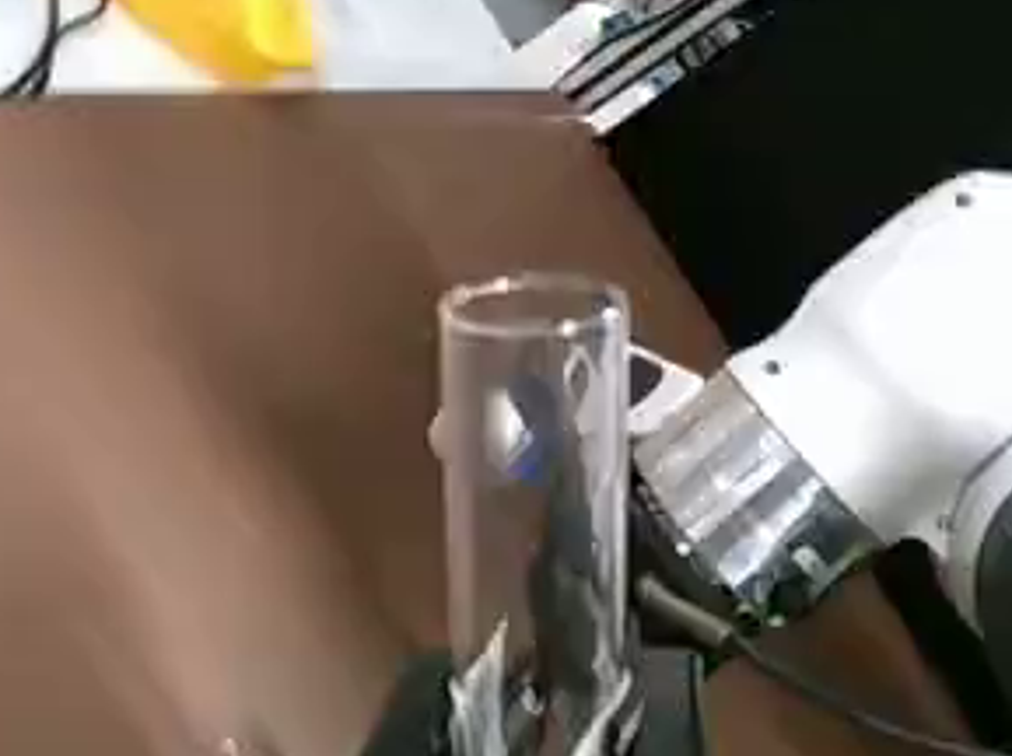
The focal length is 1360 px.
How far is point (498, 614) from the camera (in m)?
0.134
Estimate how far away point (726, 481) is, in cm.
47.6
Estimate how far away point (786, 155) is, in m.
1.324
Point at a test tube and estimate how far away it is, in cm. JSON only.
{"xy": [530, 341], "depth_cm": 13.0}
